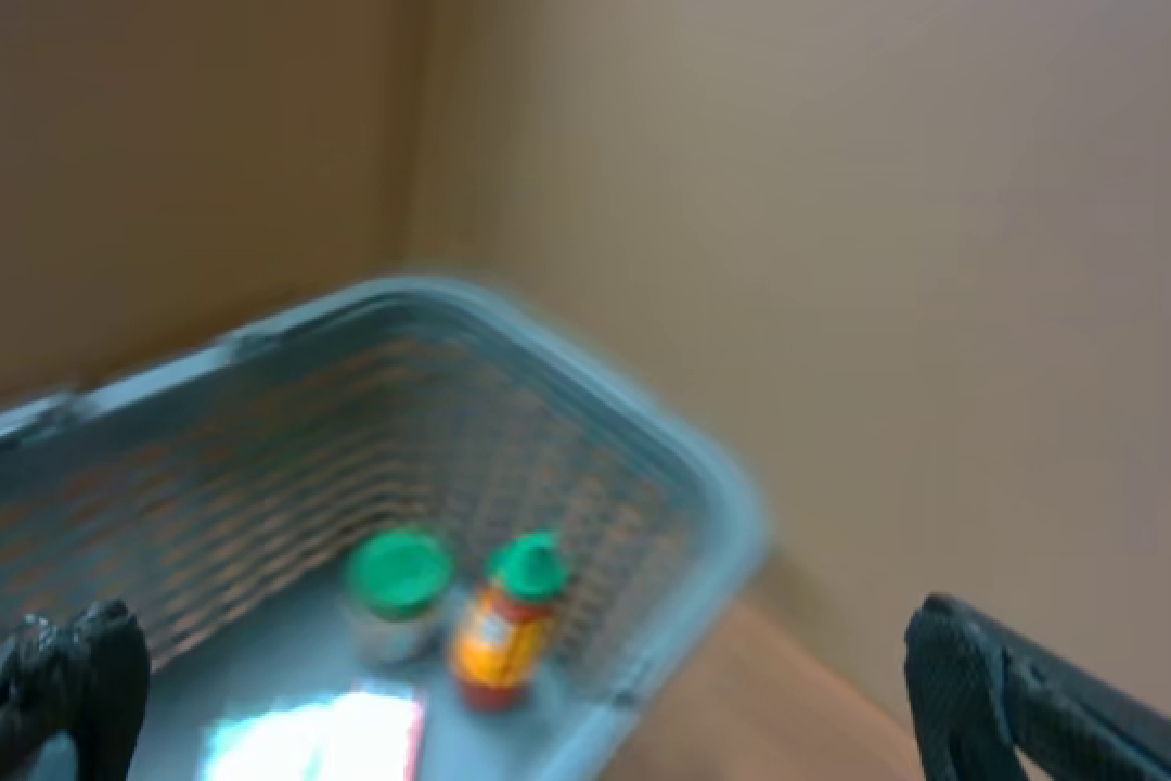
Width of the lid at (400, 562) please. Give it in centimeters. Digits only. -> 7.0
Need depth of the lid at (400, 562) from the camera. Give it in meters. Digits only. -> 0.513
